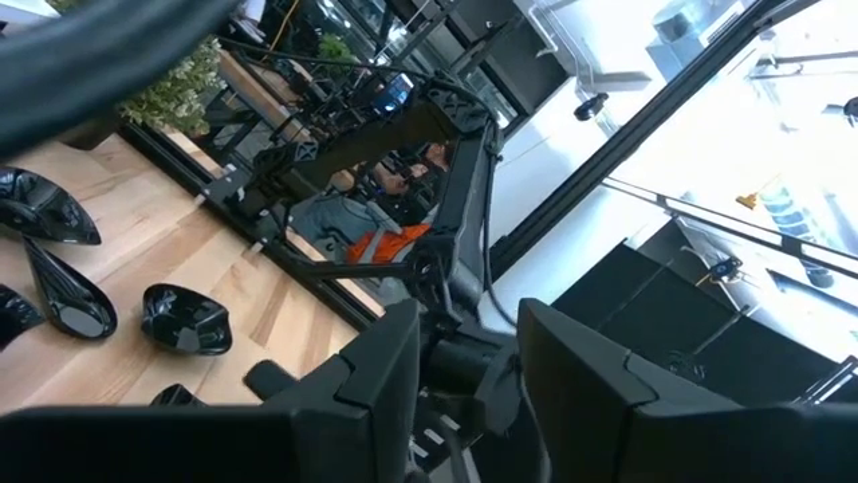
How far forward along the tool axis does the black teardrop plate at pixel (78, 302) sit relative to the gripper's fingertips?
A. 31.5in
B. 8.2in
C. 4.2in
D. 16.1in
B
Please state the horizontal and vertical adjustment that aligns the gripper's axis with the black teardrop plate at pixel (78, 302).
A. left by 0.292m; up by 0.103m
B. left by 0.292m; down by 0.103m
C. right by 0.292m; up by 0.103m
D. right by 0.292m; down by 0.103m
B
